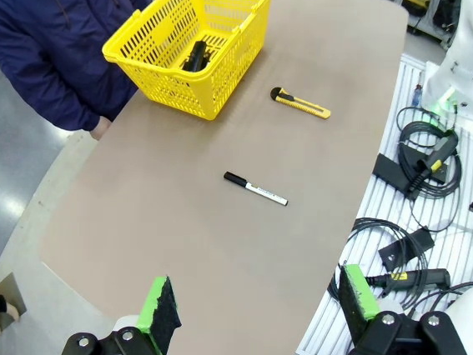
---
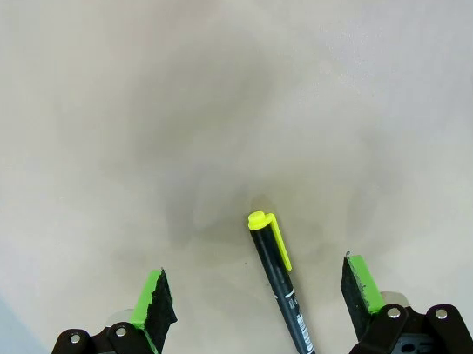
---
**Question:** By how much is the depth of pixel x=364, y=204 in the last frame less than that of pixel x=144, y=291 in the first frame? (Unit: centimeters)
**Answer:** 38.0 centimetres

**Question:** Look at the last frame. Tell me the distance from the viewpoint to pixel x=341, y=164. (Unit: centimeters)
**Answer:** roughly 14.6 centimetres

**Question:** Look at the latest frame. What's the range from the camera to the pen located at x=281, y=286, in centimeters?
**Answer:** roughly 15.6 centimetres

